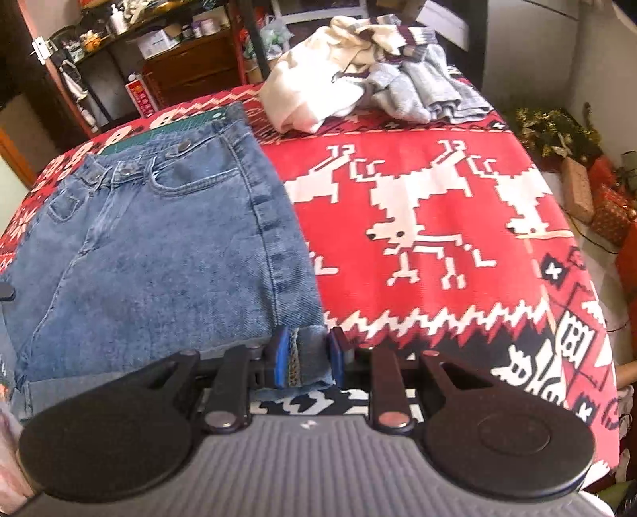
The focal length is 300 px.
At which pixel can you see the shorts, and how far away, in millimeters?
(159,259), 231 millimeters

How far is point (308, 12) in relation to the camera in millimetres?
1079

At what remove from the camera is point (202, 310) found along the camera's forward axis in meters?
0.198

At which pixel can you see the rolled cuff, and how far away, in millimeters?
(309, 358), 142 millimeters

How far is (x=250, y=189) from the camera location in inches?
10.06

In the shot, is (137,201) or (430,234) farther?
(137,201)

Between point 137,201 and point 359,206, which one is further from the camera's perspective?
point 137,201

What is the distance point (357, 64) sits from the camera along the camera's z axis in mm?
301

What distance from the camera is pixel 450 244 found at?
194 mm

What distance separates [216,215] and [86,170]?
341 millimetres

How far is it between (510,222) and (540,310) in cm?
7.6

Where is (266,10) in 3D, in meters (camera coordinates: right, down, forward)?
(-0.209, -1.279, 1.084)

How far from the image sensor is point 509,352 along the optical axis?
0.142 m

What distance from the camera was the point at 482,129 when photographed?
0.260 m

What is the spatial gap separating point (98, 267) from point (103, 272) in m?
0.013

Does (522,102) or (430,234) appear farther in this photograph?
(522,102)

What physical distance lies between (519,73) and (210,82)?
1.509 metres

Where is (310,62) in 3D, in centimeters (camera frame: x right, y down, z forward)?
(0.3, -21.1, 26.1)

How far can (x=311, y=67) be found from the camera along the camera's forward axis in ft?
0.852

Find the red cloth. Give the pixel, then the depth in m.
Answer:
(438, 239), 0.198 m
